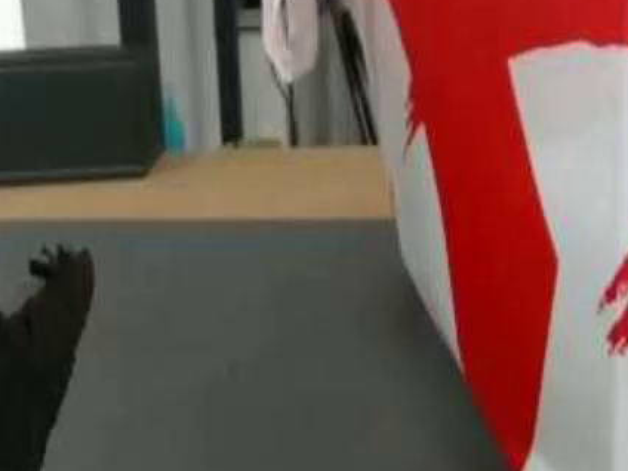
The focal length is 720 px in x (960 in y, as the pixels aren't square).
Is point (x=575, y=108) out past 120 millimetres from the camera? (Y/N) Y.
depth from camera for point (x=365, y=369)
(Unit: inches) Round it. ~14 inches.
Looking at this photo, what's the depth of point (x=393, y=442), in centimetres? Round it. ~31 centimetres.
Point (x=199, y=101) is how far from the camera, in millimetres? ~1553 millimetres.
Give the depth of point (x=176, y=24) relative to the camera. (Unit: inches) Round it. ~56 inches.
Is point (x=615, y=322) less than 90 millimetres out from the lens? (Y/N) N.
